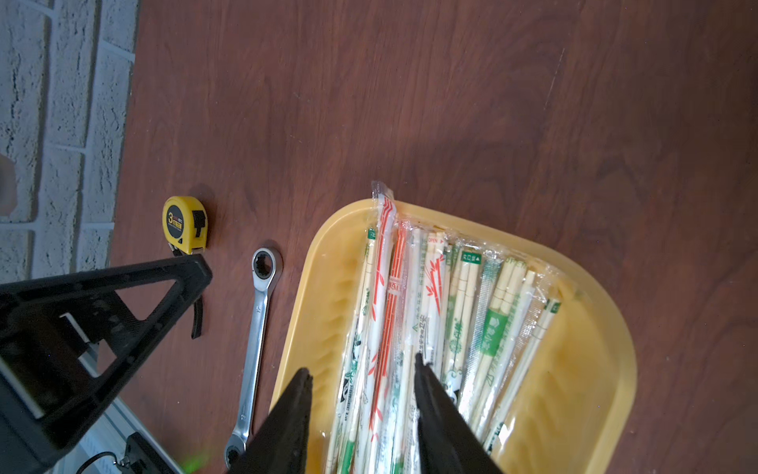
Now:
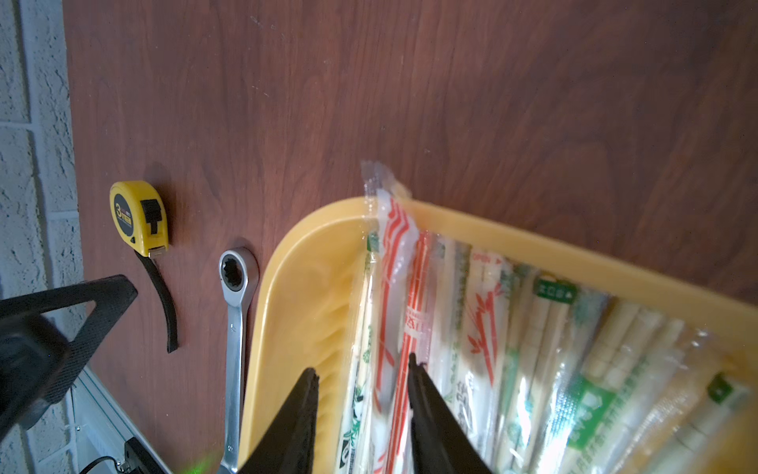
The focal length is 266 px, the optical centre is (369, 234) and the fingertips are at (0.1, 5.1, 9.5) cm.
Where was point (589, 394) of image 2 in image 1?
[492, 318]
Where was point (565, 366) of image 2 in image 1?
[480, 304]
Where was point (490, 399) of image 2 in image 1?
[439, 327]
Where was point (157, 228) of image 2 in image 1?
[200, 232]
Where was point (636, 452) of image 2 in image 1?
[518, 351]
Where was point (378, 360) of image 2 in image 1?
[371, 313]
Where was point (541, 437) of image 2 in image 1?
[468, 347]
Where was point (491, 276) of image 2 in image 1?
[438, 251]
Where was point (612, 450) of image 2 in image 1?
[506, 353]
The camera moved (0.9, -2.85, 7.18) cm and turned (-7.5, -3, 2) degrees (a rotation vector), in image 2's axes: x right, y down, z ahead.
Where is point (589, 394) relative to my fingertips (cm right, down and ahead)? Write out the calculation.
Same point in image 1: (492, 318)
Lens distortion: small
Without the rotation = (492, 318) rotated by (7.5, 3, -2) degrees = (507, 278)
Shift in y = 278 - 394 = -116 px
Pixels from centre = 278 - 234 = 44 px
Depth = (focal length · move down - pixels from centre · move ahead) / shift = (266 · (-2.85) - 44 · 7.18) / (-116) = (-758.1 - 315.92) / (-116) = -1074.02 / (-116) = 9.3 cm
Right of the camera ≈ 7.8 cm
Down from the camera ≈ 5.2 cm
From the fingertips = (right, down, depth) - fingertips = (7.8, 5.2, 9.3) - (0.1, 5.1, 9.5) = (7.7, 0.1, -0.2) cm
If I closed now, would that point be between the fingertips? no
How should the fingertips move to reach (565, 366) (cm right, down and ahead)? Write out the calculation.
Same point in image 1: (480, 304)
Lens distortion: small
Without the rotation = (480, 304) rotated by (7.5, 3, -2) degrees = (496, 265)
Shift in y = 265 - 366 = -101 px
Pixels from centre = 265 - 234 = 31 px
Depth = (focal length · move down - pixels from centre · move ahead) / shift = (266 · (-2.85) - 31 · 7.18) / (-101) = (-758.1 - 222.58) / (-101) = -980.68 / (-101) = 9.7 cm
Right of the camera ≈ 7.2 cm
Down from the camera ≈ 4.5 cm
From the fingertips = (right, down, depth) - fingertips = (7.2, 4.5, 9.7) - (0.1, 5.1, 9.5) = (7.1, -0.6, 0.2) cm
If I closed now, would that point be between the fingertips? no
